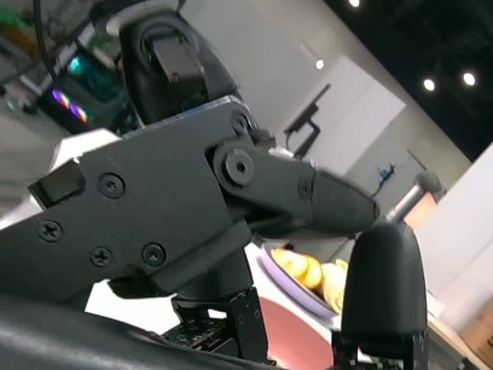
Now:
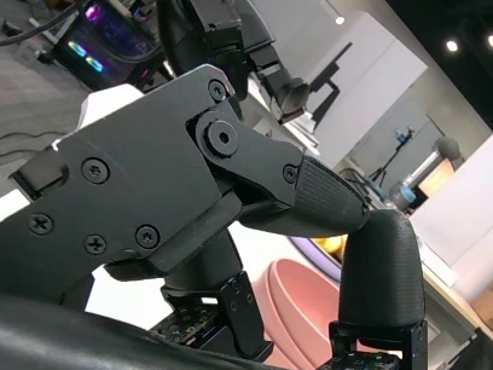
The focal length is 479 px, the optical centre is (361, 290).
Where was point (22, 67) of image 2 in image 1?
[5, 117]
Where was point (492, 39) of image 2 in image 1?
[467, 77]
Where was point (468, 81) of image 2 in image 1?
[446, 117]
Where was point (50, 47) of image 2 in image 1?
[33, 98]
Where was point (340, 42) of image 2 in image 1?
[319, 84]
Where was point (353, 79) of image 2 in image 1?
[333, 118]
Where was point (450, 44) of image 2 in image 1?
[427, 82]
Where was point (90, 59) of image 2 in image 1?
[73, 108]
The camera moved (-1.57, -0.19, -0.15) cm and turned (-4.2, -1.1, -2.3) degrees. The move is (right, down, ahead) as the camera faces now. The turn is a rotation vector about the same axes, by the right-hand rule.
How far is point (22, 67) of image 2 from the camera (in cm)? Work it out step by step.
Same point in image 1: (5, 117)
Lens distortion: too large to triangulate
Depth by eye: about 221.2 cm
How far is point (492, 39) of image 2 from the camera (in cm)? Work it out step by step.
Same point in image 1: (467, 77)
Lens distortion: small
Corrected for the turn = (467, 77) rotated by (4.2, 1.1, 2.3) degrees = (490, 37)
Parallax in x = 490 - 492 = -2 px, too small to triangulate
Depth by eye: about 415.0 cm
